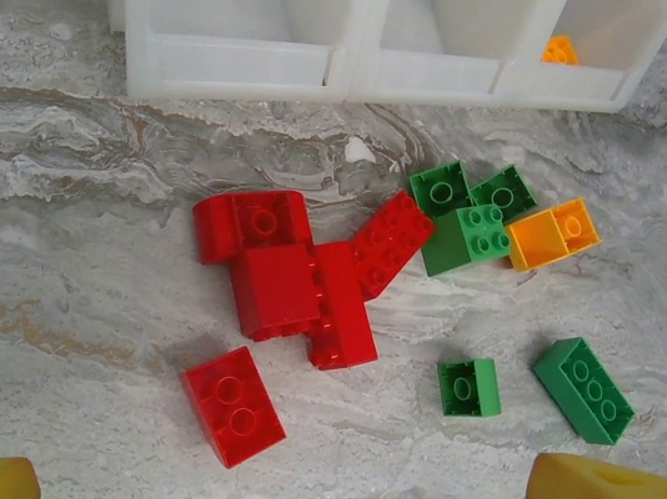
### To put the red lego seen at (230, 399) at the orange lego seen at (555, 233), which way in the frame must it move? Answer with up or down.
Up.

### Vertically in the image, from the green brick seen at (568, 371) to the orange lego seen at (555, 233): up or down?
Up.

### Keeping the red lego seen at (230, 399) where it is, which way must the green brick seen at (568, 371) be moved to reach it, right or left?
Left.

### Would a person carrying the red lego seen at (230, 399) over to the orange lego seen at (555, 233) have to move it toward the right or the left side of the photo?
Right.

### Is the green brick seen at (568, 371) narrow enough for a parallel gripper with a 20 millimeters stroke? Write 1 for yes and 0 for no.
0

